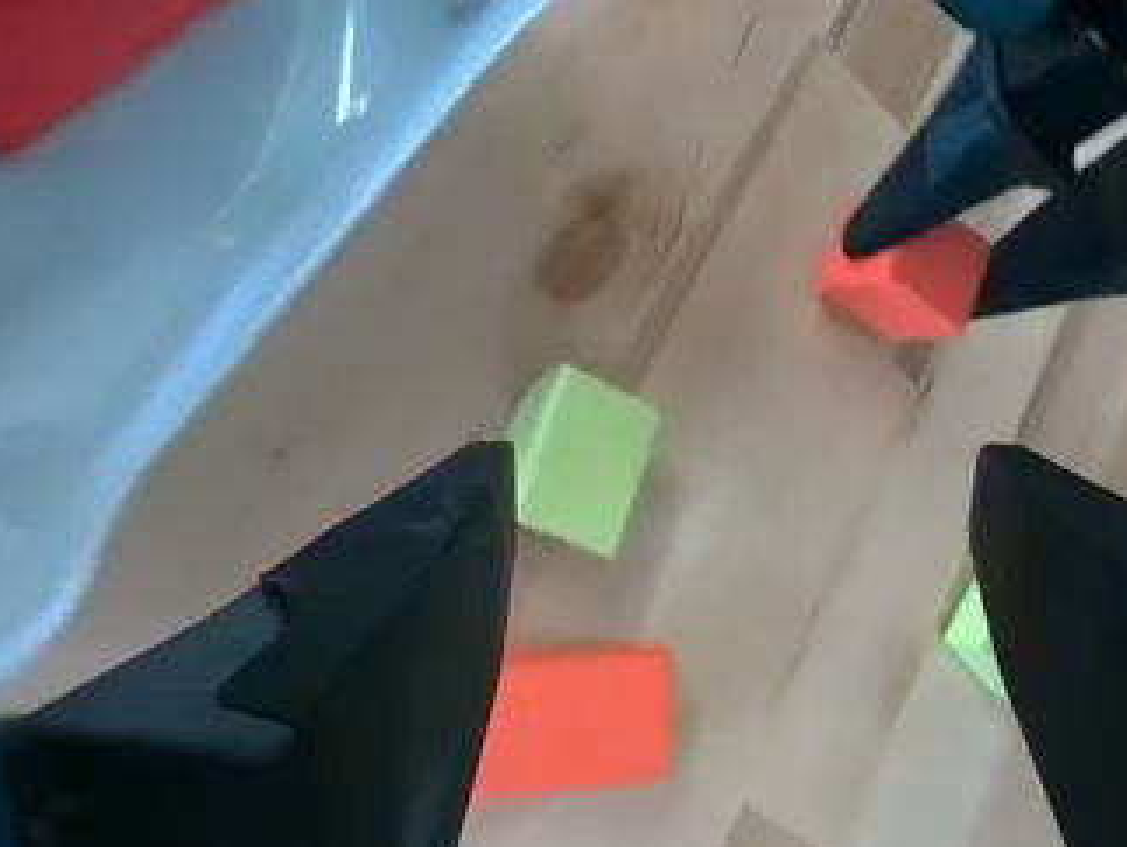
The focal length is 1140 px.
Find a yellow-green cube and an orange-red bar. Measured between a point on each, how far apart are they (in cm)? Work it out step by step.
Yellow-green cube: at (579, 460), depth ≈ 25.5 cm
Orange-red bar: at (575, 719), depth ≈ 25.1 cm
Difference in the image plane ≈ 5.7 cm
Depth difference = 25.5 − 25.1 = 0.4 cm
Total distance = √(difference in the image plane² + depth difference²) = √(5.7² + 0.4²) = 5.7 cm
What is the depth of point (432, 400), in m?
0.257
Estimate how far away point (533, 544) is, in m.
0.268
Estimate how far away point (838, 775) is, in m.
0.312
